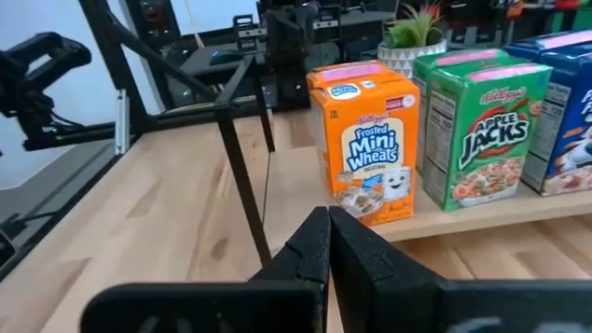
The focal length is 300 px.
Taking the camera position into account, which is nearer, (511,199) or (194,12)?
(511,199)

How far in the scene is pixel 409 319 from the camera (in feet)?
0.144

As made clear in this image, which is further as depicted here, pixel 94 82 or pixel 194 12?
pixel 194 12

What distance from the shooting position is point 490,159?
0.823ft

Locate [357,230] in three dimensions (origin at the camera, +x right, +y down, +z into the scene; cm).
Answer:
(1.7, 1.8, 8.3)

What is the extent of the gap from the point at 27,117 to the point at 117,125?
0.237m

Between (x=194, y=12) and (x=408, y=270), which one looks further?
(x=194, y=12)

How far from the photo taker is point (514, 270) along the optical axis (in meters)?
0.262

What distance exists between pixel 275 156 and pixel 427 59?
231mm

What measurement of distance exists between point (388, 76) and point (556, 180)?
185 mm

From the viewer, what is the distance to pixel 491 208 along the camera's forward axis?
27.0 cm

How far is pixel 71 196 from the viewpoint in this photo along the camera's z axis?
1.647ft

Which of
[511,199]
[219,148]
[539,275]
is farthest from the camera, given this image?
[219,148]

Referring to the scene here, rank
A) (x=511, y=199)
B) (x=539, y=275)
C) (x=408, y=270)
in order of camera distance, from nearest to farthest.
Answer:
(x=408, y=270)
(x=539, y=275)
(x=511, y=199)

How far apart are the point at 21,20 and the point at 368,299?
3.275 meters

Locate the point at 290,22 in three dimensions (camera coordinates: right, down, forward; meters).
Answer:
(-0.009, -0.227, 0.478)

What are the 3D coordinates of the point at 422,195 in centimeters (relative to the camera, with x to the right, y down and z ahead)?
(12.9, 2.9, 30.5)

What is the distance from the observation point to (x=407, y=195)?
0.860 ft

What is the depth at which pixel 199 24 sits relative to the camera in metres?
3.305

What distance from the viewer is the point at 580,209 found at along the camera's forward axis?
26.1cm

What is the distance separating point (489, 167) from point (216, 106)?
0.751 feet

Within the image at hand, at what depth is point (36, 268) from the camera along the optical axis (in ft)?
1.188

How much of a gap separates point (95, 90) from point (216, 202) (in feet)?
9.111
